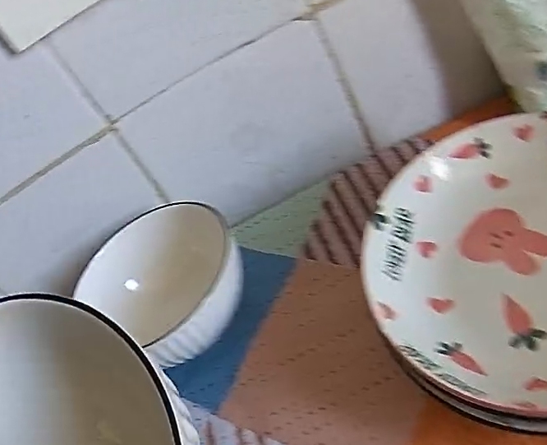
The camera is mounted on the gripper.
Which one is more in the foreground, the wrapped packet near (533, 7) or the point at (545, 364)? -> the point at (545, 364)
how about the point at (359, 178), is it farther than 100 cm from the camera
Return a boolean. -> false
